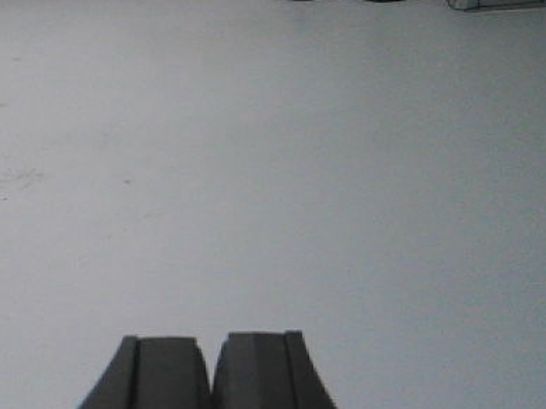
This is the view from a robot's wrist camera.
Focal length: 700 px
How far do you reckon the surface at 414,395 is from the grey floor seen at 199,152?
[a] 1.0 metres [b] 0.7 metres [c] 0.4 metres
[a]
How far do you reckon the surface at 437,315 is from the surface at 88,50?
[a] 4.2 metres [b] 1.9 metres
[b]
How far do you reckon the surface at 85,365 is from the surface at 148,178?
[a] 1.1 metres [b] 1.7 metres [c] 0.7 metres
[c]
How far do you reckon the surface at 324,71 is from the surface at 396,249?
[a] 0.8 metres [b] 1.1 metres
[b]
